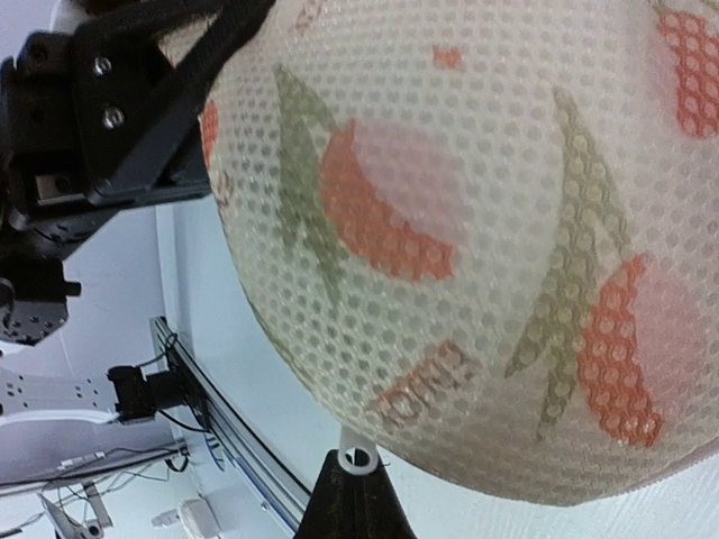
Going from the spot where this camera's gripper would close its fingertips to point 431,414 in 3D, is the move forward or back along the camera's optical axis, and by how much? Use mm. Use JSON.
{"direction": "back", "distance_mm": 31}

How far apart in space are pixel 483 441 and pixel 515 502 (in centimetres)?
12.9

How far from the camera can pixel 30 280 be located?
0.169 metres

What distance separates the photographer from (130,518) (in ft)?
2.342

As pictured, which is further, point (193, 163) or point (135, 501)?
point (135, 501)

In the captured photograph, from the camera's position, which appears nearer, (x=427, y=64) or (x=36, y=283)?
(x=427, y=64)

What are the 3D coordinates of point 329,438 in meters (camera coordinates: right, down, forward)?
(-0.016, 0.125, 0.270)

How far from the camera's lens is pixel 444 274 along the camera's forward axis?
0.063 m

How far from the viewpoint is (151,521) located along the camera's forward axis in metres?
0.750

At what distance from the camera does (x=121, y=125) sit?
0.326ft

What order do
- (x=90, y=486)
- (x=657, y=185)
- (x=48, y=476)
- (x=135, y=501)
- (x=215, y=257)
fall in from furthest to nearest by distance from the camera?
(x=135, y=501) > (x=90, y=486) > (x=48, y=476) > (x=215, y=257) > (x=657, y=185)

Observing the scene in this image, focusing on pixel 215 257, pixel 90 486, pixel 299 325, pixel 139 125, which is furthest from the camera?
pixel 90 486

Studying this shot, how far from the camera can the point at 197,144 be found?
117mm

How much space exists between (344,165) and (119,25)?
10.1 cm

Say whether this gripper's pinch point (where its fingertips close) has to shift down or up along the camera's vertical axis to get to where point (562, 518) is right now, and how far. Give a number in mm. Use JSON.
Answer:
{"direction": "down", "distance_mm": 57}

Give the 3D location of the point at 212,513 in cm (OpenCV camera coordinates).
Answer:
(-32.6, 57.1, 74.5)

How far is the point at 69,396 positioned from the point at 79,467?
0.411 metres

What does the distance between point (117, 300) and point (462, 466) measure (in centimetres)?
75.2

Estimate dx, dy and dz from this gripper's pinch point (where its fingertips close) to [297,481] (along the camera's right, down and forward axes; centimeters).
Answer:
(-5.3, 15.0, 23.6)

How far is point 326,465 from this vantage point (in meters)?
0.082

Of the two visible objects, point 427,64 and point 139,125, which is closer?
point 427,64

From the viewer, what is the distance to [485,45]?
55 mm

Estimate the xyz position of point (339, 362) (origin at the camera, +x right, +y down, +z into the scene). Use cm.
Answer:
(-0.2, 1.7, 6.9)

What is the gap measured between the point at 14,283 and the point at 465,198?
23.0 centimetres

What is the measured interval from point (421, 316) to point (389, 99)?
0.038 meters

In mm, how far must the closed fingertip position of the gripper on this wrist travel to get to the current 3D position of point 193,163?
109

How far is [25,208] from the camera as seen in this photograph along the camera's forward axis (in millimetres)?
91
